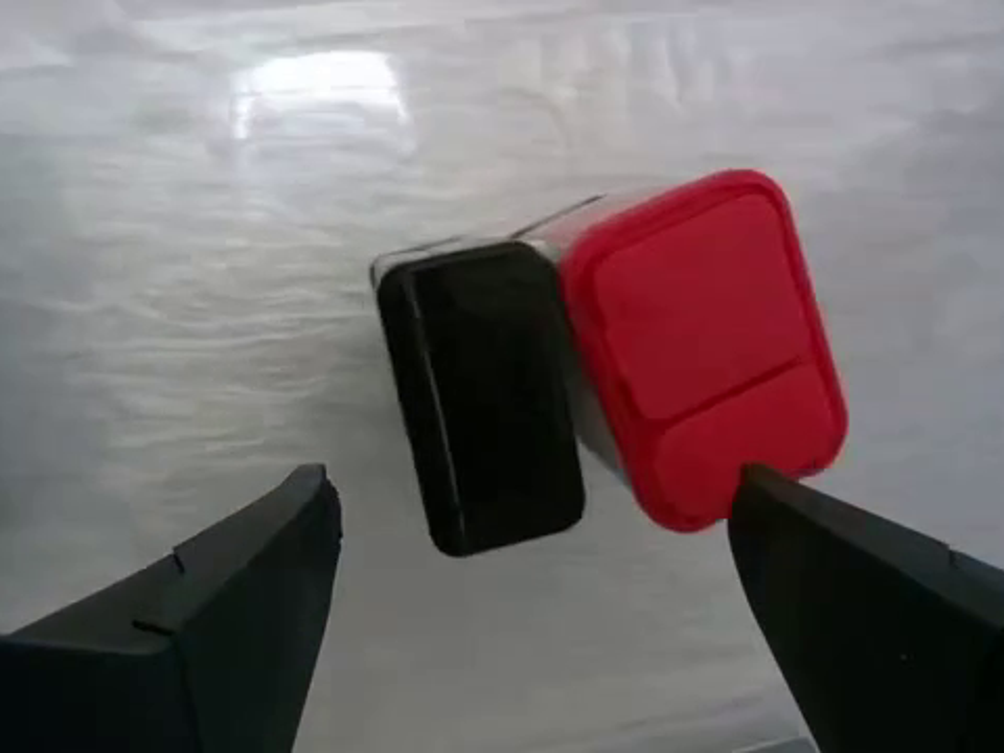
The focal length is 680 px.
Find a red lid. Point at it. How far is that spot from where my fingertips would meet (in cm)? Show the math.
Where the fingertips would meet: at (533, 502), depth: about 11.0 cm
Red lid: at (685, 275), depth: about 10.6 cm
Forward = object depth - fingertip depth = 10.6 - 11.0 = -0.4 cm
Right of the fingertips: about 2.3 cm
Down from the fingertips: about -3.6 cm
Distance = sqrt(forward^2 + right^2 + down^2) = sqrt((-0.4)^2 + 2.3^2 + (-3.6)^2) = 4.3 cm
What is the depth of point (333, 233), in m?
0.177
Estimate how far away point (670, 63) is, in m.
0.180
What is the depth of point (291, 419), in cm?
18.7
